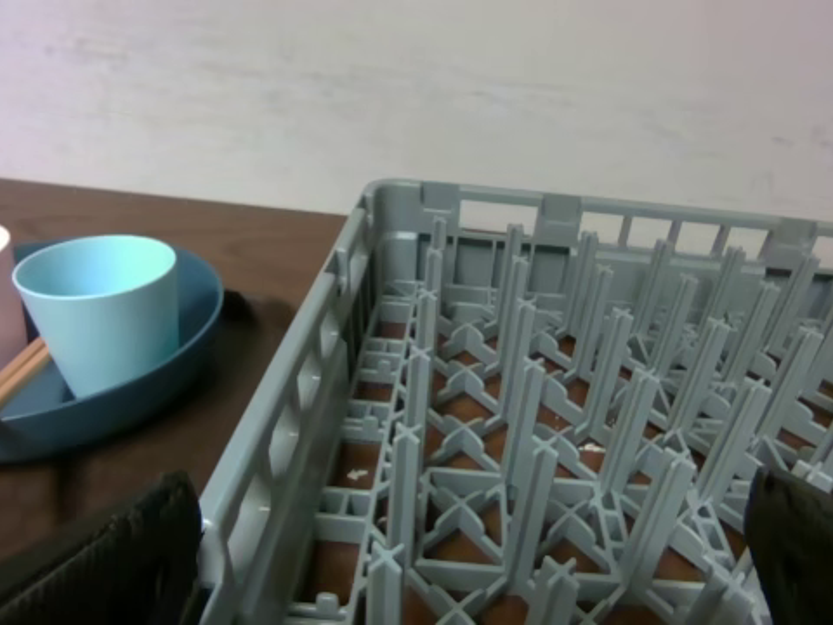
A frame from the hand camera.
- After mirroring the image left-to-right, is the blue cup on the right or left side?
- right
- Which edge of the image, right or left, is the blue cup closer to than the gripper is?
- left
